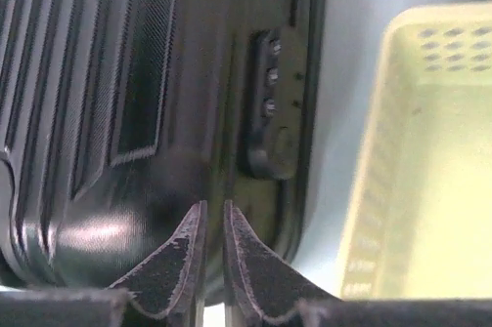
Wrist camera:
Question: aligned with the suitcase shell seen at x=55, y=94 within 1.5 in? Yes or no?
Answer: No.

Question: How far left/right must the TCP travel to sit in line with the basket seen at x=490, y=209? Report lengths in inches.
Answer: 7.3 in right.

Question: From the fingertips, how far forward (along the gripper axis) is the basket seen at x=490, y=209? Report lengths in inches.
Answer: 2.9 in.

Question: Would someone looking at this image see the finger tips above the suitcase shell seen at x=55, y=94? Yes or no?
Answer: No.

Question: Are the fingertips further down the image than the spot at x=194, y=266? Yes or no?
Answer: No.

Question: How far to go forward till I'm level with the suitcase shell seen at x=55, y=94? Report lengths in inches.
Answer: 3.1 in.

